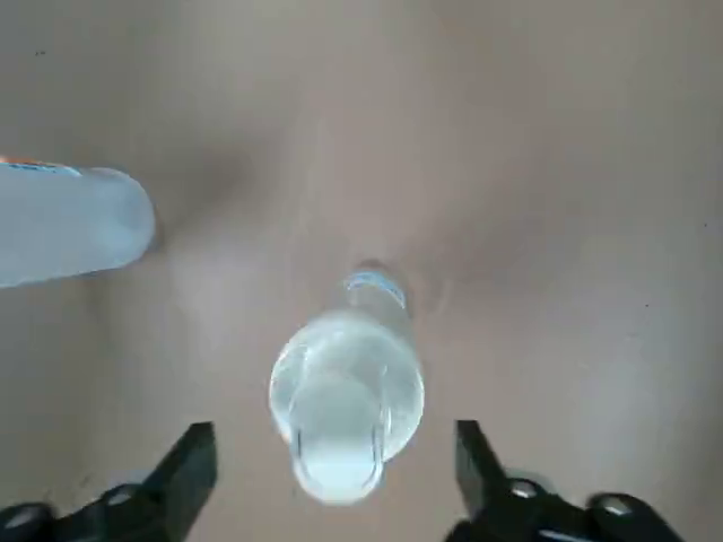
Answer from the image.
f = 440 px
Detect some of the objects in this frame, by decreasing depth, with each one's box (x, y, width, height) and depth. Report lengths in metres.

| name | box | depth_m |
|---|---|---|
| white plastic bottle | [0, 158, 155, 129] | 0.272 |
| white plastic bottle | [270, 270, 154, 235] | 0.161 |

